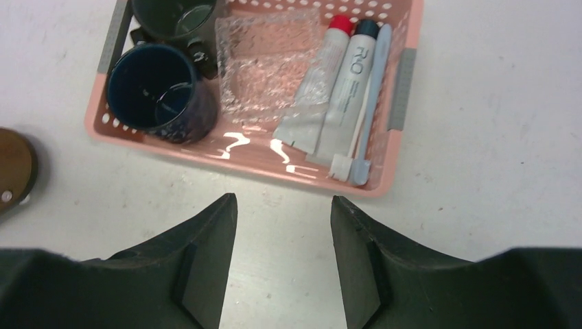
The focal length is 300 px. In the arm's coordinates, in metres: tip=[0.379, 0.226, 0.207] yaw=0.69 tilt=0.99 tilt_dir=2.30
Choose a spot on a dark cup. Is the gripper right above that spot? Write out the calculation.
Dark cup: pixel (191, 16)
Where the gripper would land: (294, 200)
Offset right in the picture ≈ -0.124 m
Offset up in the picture ≈ 0.219 m
Picture right, in the arm's axes = (cos(yaw), sin(yaw)) = (cos(0.69), sin(0.69)) = (0.771, 0.637)
Picture up, in the arm's axes = (-sin(yaw), cos(yaw)) = (-0.637, 0.771)
Move = offset right × picture right + offset up × picture up = -0.124 × (0.771, 0.637) + 0.219 × (-0.637, 0.771) = (-0.235, 0.090) m
Target = tip + move = (0.379, 0.226) + (-0.235, 0.090) = (0.144, 0.316) m
Length of the move = √((-0.235)² + 0.090²) = 0.252 m
Lined up (within 0.02 m)? 0.252 ≥ 0.02, so no
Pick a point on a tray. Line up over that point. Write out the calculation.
Tray: pixel (239, 147)
Where the gripper would land: (294, 200)
Offset right in the picture ≈ -0.066 m
Offset up in the picture ≈ 0.062 m
Picture right, in the arm's axes = (cos(yaw), sin(yaw)) = (cos(0.69), sin(0.69)) = (0.771, 0.637)
Picture up, in the arm's axes = (-sin(yaw), cos(yaw)) = (-0.637, 0.771)
Move = offset right × picture right + offset up × picture up = -0.066 × (0.771, 0.637) + 0.062 × (-0.637, 0.771) = (-0.090, 0.006) m
Target = tip + move = (0.379, 0.226) + (-0.090, 0.006) = (0.289, 0.232) m
Length of the move = √((-0.090)² + 0.006²) = 0.090 m
Lined up already (within 0.02 m)? 0.090 ≥ 0.02, so no
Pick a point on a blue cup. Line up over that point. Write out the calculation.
Blue cup: pixel (160, 99)
Where the gripper would land: (294, 200)
Offset right in the picture ≈ -0.158 m
Offset up in the picture ≈ 0.119 m
Picture right, in the arm's axes = (cos(yaw), sin(yaw)) = (cos(0.69), sin(0.69)) = (0.771, 0.637)
Picture up, in the arm's axes = (-sin(yaw), cos(yaw)) = (-0.637, 0.771)
Move = offset right × picture right + offset up × picture up = -0.158 × (0.771, 0.637) + 0.119 × (-0.637, 0.771) = (-0.198, -0.009) m
Target = tip + move = (0.379, 0.226) + (-0.198, -0.009) = (0.181, 0.217) m
Length of the move = √((-0.198)² + (-0.009)²) = 0.198 m
Lined up already (within 0.02 m)? 0.198 ≥ 0.02, so no
